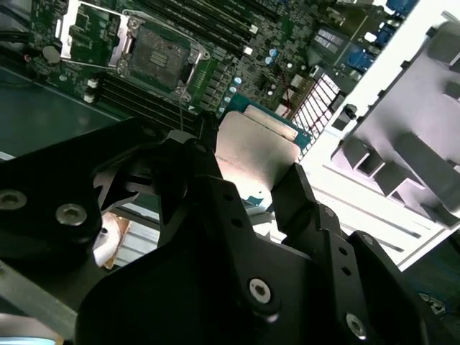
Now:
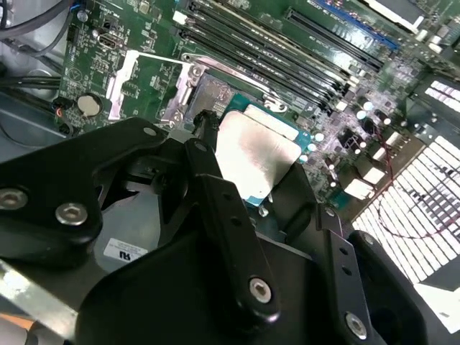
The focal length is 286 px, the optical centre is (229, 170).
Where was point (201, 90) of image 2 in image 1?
[140, 41]
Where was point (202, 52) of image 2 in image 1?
[138, 8]
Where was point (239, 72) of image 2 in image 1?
[168, 25]
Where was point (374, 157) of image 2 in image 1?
[283, 97]
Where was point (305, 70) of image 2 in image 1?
[220, 22]
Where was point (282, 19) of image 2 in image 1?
out of view
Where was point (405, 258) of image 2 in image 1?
hidden
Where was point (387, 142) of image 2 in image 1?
[292, 84]
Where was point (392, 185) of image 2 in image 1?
[295, 120]
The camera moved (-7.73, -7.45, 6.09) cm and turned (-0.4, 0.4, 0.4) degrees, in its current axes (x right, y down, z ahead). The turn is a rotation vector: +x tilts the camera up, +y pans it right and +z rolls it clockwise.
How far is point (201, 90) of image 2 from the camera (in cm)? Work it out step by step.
In image 1: (140, 41)
Lens distortion: small
Without the rotation = (140, 41) rotated by (0.4, -0.4, -0.4) degrees = (137, 39)
Disparity in x = 137 - 201 = -64 px
Pixels from centre = 137 - 229 = -92 px
Depth = (focal length * move right - pixels from centre * move ahead) / disparity = (286 * (-7.73) - (-92) * 6.09) / (-64) = (-2210.78 - (-560.28)) / (-64) = -1650.5 / (-64) = 25.8 cm
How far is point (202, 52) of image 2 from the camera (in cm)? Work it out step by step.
In image 1: (138, 8)
Lens distortion: small
Without the rotation = (138, 8) rotated by (0.4, -0.4, -0.4) degrees = (134, 6)
Disparity in x = 134 - 202 = -68 px
Pixels from centre = 134 - 229 = -95 px
Depth = (focal length * move right - pixels from centre * move ahead) / disparity = (286 * (-7.73) - (-95) * 6.09) / (-68) = (-2210.78 - (-578.55)) / (-68) = -1632.23 / (-68) = 24.0 cm
